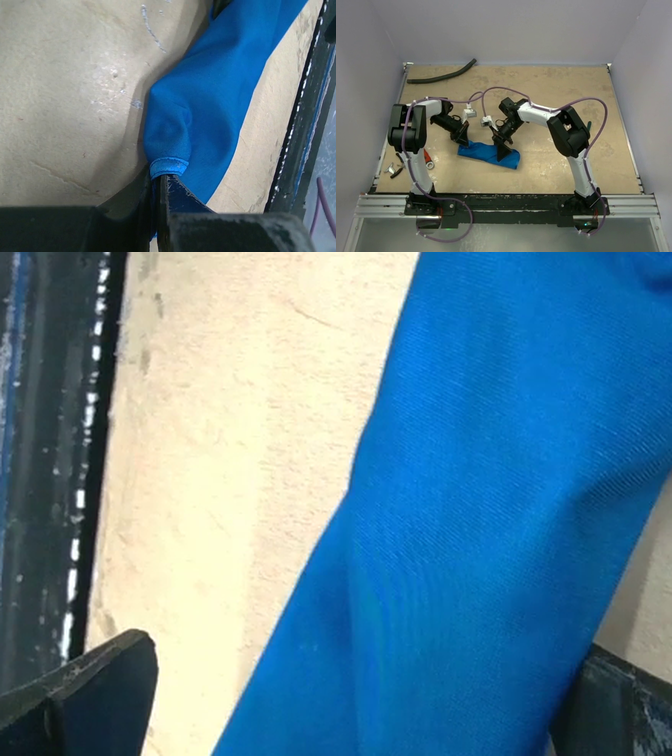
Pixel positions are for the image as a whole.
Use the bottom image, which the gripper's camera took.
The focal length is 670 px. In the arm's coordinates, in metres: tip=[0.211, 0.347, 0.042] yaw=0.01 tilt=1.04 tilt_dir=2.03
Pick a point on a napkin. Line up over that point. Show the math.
Napkin: pixel (551, 471)
Spot straight below the gripper: (348, 642)
Offset right in the picture ~ 0.047 m
Offset up in the picture ~ 0.034 m
Picture right, in the arm's axes = (cos(yaw), sin(yaw)) = (cos(0.01), sin(0.01)) = (1.000, 0.010)
Picture up, in the arm's axes = (-sin(yaw), cos(yaw)) = (-0.010, 1.000)
Move = offset right * picture right + offset up * picture up = 0.047 * (1.000, 0.010) + 0.034 * (-0.010, 1.000) = (0.047, 0.034) m
Target = tip + move = (0.211, 0.347) + (0.047, 0.034) = (0.258, 0.381) m
Length of the move = sqrt(0.047**2 + 0.034**2) = 0.058 m
Lined up before the move (within 0.02 m)? 0.058 >= 0.02, so no
